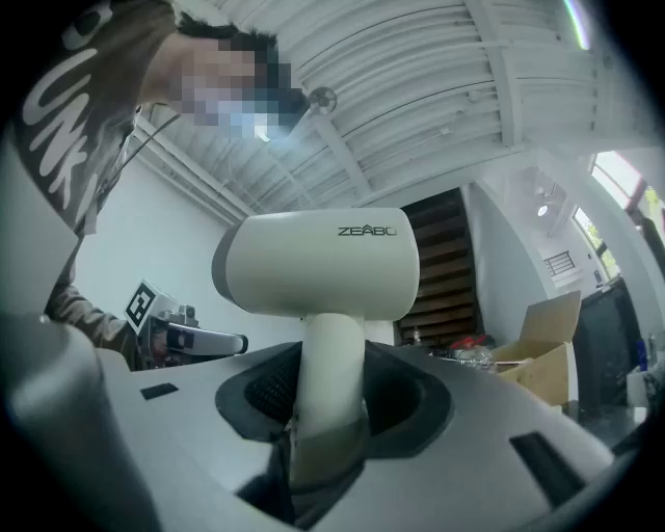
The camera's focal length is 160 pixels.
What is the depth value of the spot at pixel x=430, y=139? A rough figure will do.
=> roughly 1.1 m
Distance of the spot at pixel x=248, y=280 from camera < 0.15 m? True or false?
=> true
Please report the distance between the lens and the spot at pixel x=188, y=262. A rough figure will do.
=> roughly 1.3 m
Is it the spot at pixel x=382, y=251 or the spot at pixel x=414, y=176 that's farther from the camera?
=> the spot at pixel x=414, y=176
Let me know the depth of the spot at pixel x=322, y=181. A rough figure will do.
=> roughly 1.6 m
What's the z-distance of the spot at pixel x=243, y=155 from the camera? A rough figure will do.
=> roughly 1.4 m
